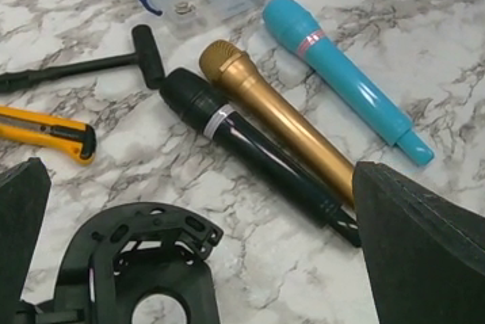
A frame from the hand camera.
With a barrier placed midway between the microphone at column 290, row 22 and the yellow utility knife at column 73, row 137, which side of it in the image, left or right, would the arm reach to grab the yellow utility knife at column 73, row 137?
left

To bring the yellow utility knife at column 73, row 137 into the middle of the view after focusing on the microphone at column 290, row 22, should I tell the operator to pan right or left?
left

